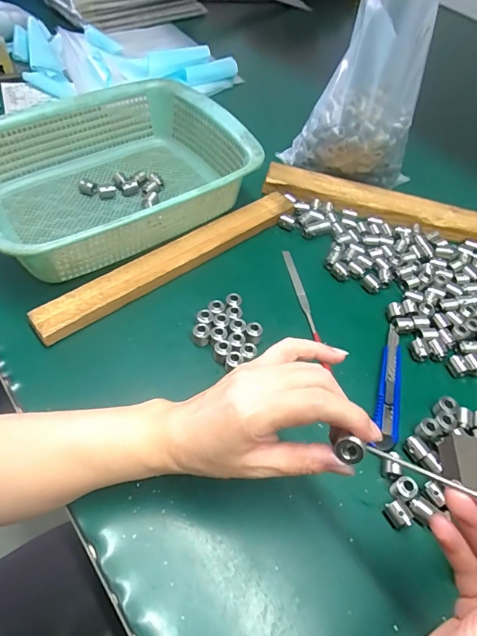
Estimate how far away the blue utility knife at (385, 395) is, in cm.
38.1
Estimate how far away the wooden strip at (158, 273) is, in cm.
44.2
